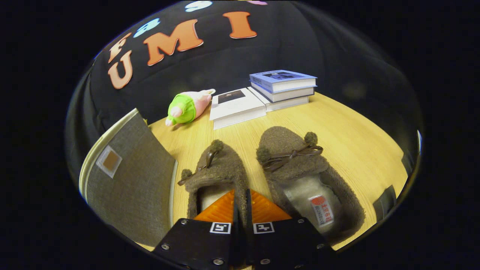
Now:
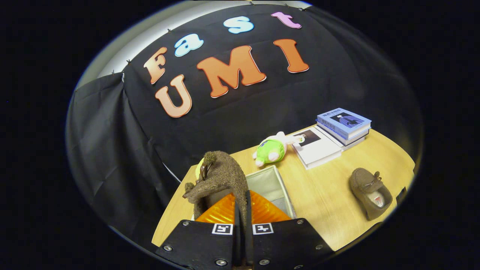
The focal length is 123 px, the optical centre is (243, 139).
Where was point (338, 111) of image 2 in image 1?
[278, 71]
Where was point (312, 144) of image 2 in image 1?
[232, 101]
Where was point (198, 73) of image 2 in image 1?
[143, 47]
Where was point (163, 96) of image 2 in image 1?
[113, 71]
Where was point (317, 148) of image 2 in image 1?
[234, 104]
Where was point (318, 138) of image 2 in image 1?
[243, 95]
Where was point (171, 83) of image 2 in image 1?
[121, 59]
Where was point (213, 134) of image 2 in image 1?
[147, 101]
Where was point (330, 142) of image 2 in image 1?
[254, 99]
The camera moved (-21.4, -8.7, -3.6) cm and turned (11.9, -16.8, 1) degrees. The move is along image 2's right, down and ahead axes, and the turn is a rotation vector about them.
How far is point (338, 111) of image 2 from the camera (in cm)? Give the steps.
In image 1: (278, 71)
Lens distortion: too large to triangulate
Estimated depth ≈ 47.7 cm
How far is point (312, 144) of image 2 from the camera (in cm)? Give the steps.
In image 1: (232, 101)
Lens distortion: too large to triangulate
Estimated depth ≈ 46.8 cm
